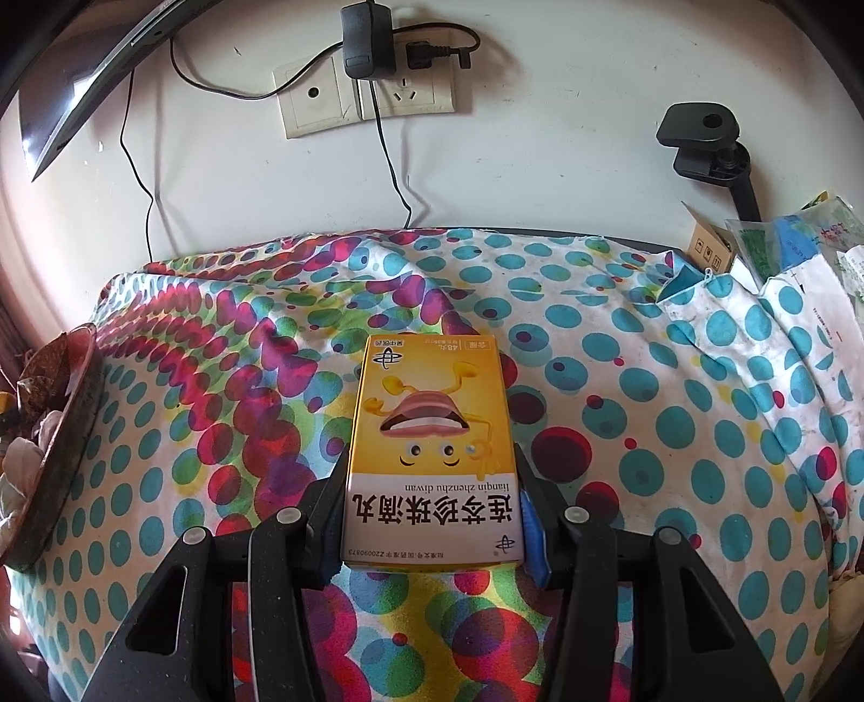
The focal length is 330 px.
If air were blown at the polka-dot cloth at pixel x=691, y=410 from the outside inward toward the photo's middle, which way would the polka-dot cloth at pixel x=691, y=410 be pushed, left or right?
Answer:
left
Which way should the polka-dot cloth at pixel x=691, y=410 slide to get closer to the centre of the photo, right or left?
Answer:
left
